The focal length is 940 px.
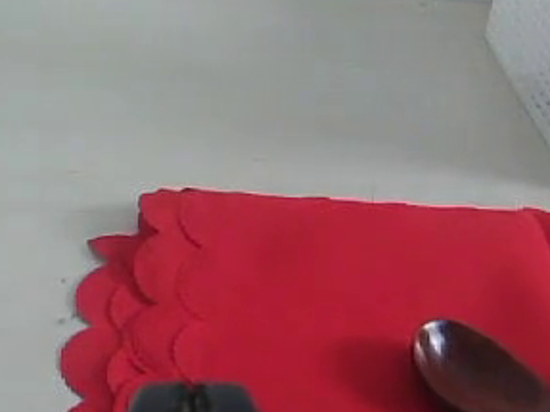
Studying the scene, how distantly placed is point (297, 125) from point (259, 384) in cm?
20.4

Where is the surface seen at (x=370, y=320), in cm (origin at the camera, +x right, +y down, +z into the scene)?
(3.9, 4.7, 39.2)

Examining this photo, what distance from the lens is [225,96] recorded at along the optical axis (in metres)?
0.537

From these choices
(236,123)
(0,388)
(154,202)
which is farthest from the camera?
(236,123)

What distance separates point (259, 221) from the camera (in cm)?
43.2

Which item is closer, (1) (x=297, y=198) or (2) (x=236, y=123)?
(1) (x=297, y=198)

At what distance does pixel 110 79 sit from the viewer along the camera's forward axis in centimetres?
53.4

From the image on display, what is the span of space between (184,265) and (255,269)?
0.031 m

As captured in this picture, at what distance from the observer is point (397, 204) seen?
0.463 m

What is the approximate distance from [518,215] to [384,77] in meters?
0.152

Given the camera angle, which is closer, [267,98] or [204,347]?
[204,347]

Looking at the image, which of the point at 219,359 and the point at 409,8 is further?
the point at 409,8

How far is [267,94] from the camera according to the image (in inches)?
21.52

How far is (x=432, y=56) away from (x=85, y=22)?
0.224 meters

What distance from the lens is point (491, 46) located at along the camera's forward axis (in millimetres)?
643

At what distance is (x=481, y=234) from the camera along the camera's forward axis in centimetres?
45.3

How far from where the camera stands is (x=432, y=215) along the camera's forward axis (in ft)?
1.511

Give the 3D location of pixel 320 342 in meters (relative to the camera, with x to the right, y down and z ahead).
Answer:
(0.018, 0.054, 0.377)

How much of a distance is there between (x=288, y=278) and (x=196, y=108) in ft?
0.504

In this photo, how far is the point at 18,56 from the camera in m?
0.541

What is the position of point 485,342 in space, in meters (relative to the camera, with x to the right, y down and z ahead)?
(0.081, 0.053, 0.376)

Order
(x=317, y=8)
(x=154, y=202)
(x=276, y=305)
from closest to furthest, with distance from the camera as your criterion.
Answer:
(x=276, y=305)
(x=154, y=202)
(x=317, y=8)

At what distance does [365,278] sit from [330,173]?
0.090 metres
